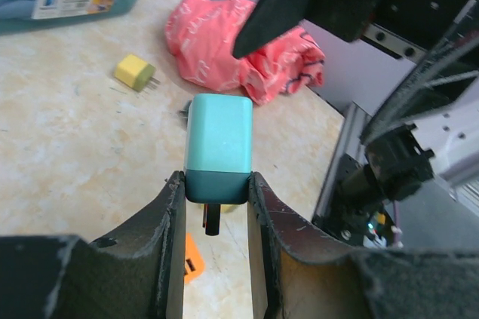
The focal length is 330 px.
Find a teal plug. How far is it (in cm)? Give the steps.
Pixel: (221, 113)
Endpoints: (213, 235), (222, 95)
Size in pixels = √((222 − 213)² + (235 − 95)²) = 140 px
True size ≈ 6.2 cm
Depth = focal length × true size ÷ size in pixels = 330 × 6.2 ÷ 140 = 14.6 cm
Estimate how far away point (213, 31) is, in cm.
49.0
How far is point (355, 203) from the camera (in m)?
0.50
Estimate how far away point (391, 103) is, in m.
0.14
